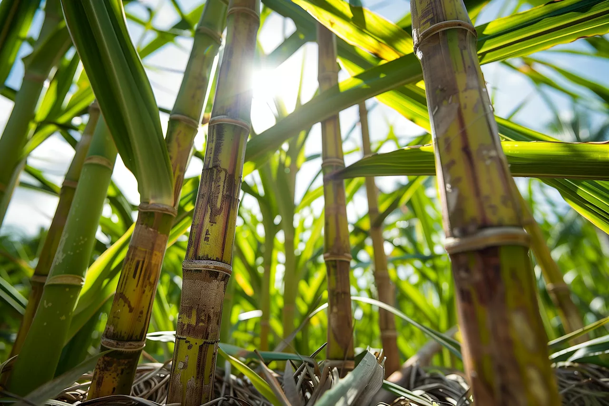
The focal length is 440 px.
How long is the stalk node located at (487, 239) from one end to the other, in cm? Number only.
4.2

